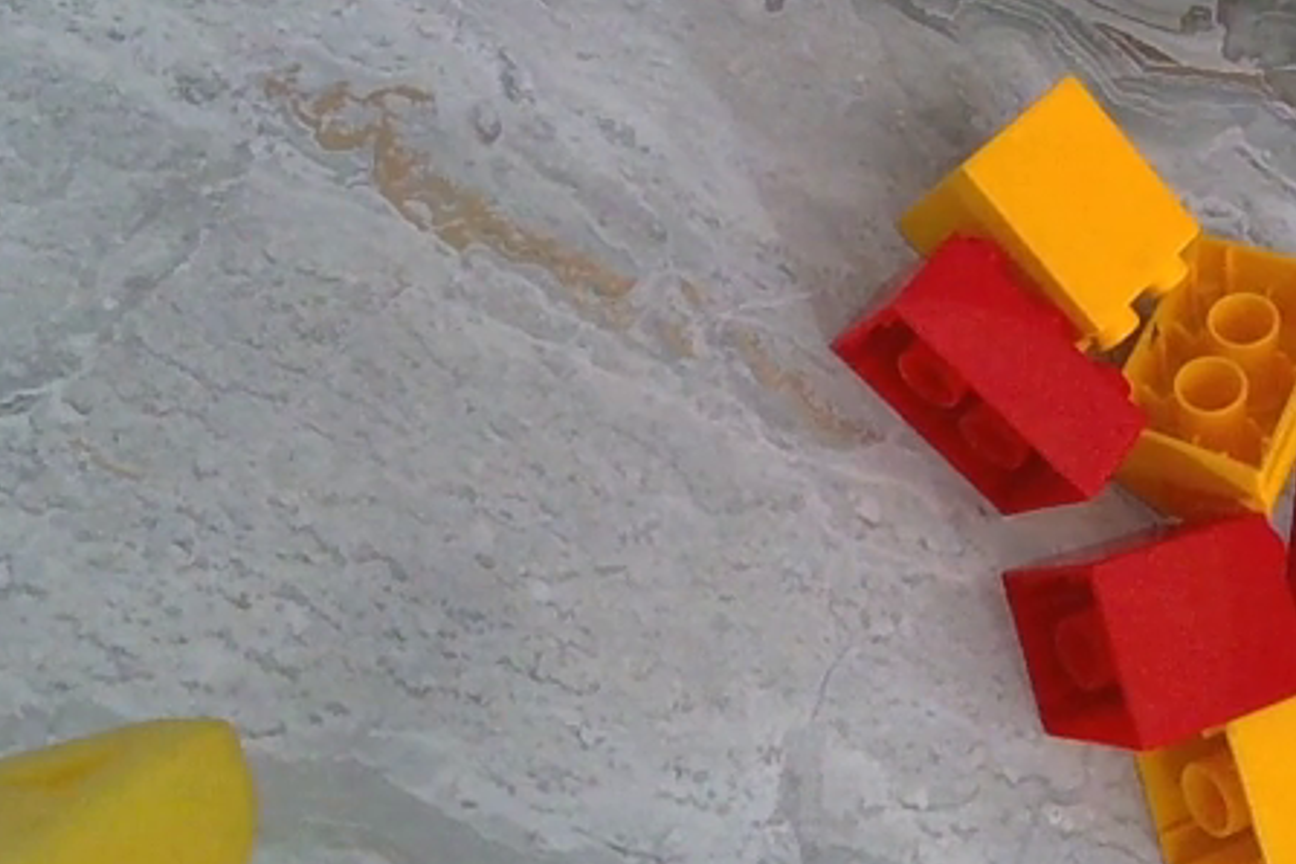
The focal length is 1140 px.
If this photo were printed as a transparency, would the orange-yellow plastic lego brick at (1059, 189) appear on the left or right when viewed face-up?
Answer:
Right.
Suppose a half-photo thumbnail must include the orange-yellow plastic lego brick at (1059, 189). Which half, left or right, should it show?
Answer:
Right.
